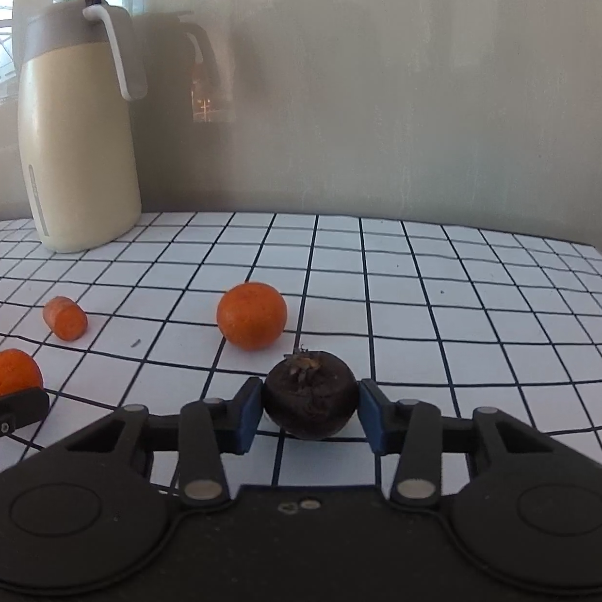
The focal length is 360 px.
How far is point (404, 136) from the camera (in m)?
0.379
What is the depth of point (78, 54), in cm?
23.2
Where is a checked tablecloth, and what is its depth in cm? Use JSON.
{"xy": [489, 311], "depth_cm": 26.8}
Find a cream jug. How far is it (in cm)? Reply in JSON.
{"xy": [76, 132], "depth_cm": 27.0}
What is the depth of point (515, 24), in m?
0.277
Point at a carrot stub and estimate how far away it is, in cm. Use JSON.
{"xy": [64, 318], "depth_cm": 21.6}
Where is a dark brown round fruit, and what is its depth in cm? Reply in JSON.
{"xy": [310, 395], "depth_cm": 13.0}
